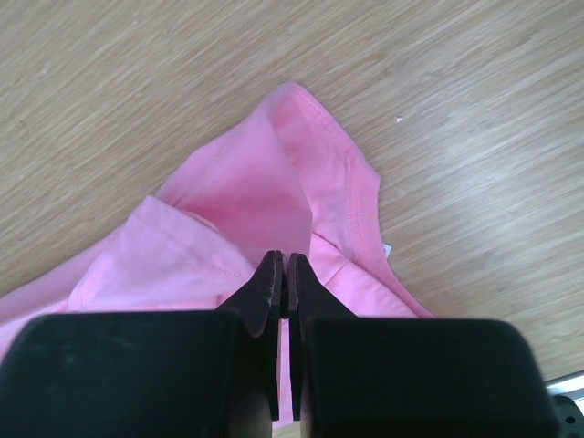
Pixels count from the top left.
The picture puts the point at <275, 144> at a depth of 10.8 in.
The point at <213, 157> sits 11.6 in from the camera.
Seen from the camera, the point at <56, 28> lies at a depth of 12.3 in.
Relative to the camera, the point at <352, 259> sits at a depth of 11.5 in.
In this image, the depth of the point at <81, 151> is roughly 13.0 in.
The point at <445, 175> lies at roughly 10.6 in from the camera.
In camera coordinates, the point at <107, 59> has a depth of 12.1 in.
